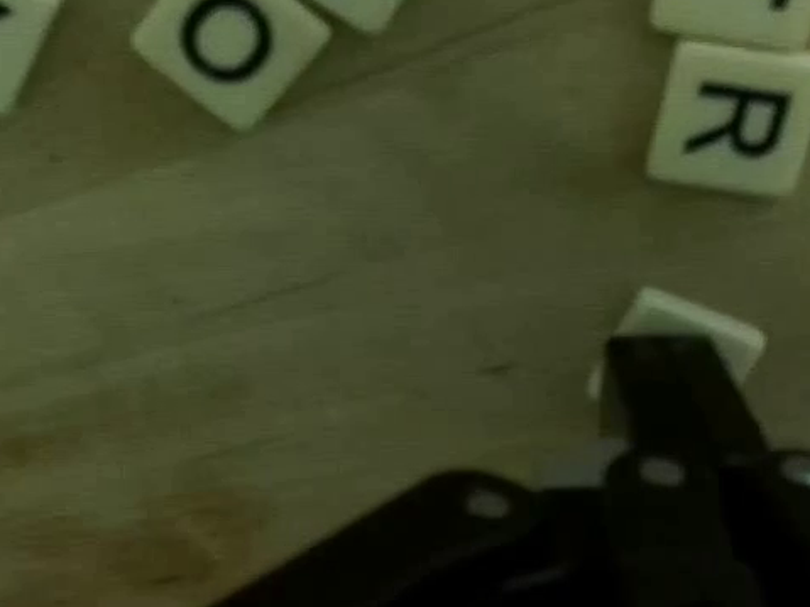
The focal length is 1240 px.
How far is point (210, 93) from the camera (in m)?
0.156
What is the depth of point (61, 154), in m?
0.167
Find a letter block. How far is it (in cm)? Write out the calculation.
Location: (739, 97)
Edge pixels: (727, 192), (750, 52)
Size in the image = sqrt((750 - 727)**2 + (192 - 52)**2) = 142 px
True size ~ 1.8 cm
Depth = focal length * true size / size in the image = 1240 * 1.8 / 142 = 15.7 cm
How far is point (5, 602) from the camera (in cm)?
21.4
